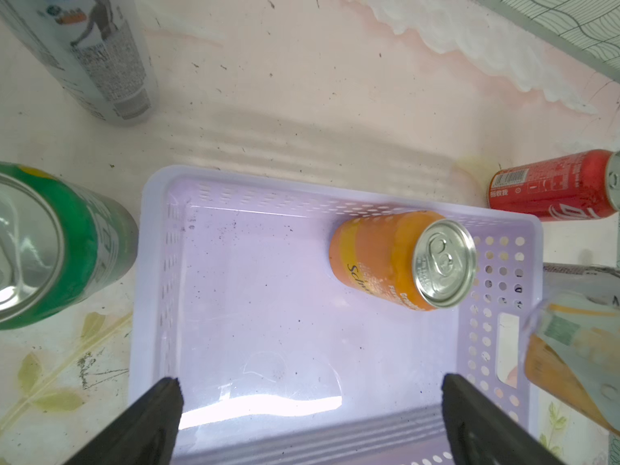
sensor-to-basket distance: 0.264m
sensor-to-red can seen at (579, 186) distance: 0.264m
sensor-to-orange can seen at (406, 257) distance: 0.169m
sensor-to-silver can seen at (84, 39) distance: 0.121m
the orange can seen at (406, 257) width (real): 0.060m
